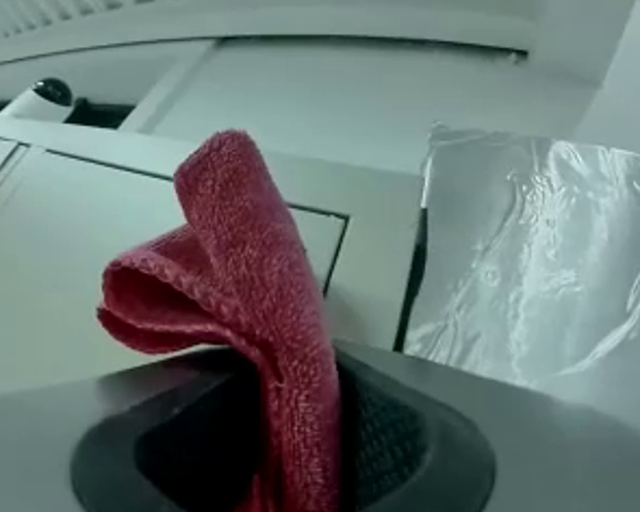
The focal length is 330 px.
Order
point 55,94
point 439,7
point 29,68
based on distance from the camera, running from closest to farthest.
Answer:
1. point 55,94
2. point 439,7
3. point 29,68

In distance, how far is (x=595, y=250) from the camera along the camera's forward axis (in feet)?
0.63

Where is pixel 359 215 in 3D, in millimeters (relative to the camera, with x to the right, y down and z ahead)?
(18, -18, 149)

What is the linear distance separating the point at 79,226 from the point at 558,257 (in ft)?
1.01

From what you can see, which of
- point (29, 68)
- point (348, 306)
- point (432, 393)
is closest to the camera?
point (432, 393)

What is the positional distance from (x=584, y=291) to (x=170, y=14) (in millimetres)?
1538

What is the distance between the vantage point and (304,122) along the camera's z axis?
823mm

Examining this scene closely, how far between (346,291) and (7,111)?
48.6 centimetres

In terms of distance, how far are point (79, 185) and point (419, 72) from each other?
924 mm

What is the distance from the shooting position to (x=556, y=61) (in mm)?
699

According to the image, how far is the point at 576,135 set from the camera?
2.182 ft

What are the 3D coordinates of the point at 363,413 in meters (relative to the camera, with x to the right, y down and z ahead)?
(0.011, 0.040, 0.082)

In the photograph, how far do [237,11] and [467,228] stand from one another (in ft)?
3.81

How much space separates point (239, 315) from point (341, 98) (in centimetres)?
88.4

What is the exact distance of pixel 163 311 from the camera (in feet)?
0.29

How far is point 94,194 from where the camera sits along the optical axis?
7.13 inches

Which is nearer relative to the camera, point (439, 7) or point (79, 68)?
point (439, 7)

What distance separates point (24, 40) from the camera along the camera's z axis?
1.42 meters

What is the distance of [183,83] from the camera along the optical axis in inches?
38.46

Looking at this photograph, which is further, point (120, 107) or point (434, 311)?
point (120, 107)

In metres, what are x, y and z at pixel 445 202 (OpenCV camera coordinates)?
(0.089, -0.035, 0.223)

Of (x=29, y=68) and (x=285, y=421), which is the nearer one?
(x=285, y=421)

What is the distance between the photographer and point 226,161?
0.08m
